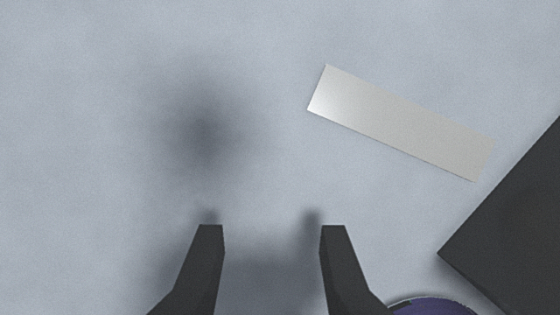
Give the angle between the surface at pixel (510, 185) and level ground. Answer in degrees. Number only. 90
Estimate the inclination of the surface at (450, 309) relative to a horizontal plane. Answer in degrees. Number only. 90
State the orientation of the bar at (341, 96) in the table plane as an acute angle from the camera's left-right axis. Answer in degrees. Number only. 23
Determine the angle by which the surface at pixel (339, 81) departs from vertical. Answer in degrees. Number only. 90
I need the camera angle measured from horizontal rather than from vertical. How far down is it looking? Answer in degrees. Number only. 83
